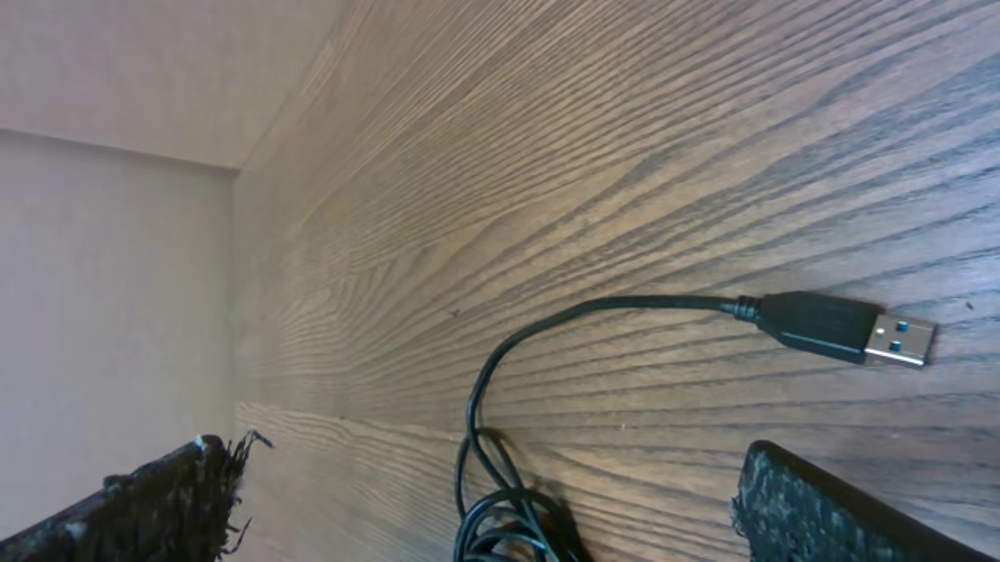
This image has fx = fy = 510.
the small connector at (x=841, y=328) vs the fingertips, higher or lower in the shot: Higher.
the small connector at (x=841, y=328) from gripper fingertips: 108 millimeters.
